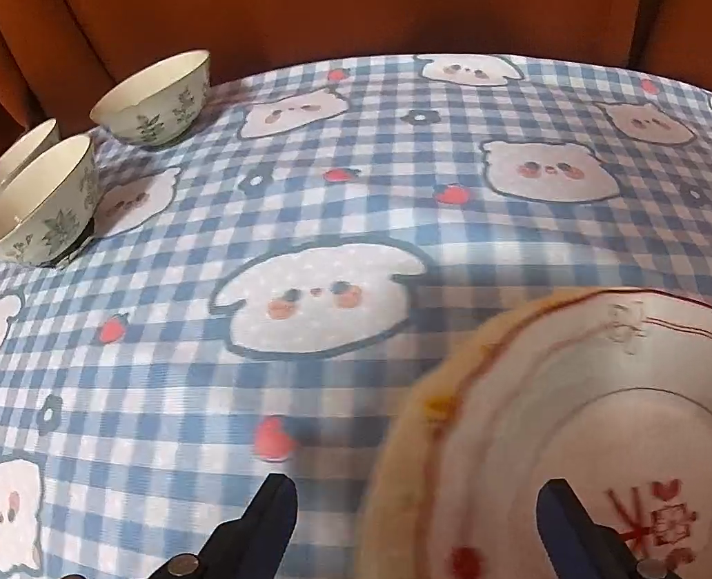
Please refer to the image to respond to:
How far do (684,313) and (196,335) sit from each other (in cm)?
23.9

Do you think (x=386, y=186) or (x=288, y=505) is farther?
(x=386, y=186)

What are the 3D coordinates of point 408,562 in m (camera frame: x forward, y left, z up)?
(0.103, -0.014, -0.078)

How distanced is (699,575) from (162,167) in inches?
18.12

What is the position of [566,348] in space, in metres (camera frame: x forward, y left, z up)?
(0.135, -0.074, -0.019)

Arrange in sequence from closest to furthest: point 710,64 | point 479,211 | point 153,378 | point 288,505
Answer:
point 288,505 → point 153,378 → point 479,211 → point 710,64

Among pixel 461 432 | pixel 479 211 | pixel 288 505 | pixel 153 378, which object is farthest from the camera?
pixel 479 211

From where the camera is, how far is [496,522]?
11.0 cm

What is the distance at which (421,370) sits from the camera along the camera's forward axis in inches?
7.59

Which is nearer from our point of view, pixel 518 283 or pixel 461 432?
pixel 461 432

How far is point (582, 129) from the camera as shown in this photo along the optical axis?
1.019 ft

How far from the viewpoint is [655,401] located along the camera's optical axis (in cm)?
13.4

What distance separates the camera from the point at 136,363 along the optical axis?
222 mm

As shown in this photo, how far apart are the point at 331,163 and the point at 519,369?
224 millimetres

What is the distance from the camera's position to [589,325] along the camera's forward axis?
5.42 inches

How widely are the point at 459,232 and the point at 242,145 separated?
213 mm

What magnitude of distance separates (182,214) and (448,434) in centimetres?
26.1

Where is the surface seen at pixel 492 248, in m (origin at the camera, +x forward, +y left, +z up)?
(0.231, -0.076, 0.025)

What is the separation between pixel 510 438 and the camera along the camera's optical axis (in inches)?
4.93

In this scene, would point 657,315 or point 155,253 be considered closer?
point 657,315

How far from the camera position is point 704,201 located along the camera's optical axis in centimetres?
24.7

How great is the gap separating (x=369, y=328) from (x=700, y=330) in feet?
0.505

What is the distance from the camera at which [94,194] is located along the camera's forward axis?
28.6cm
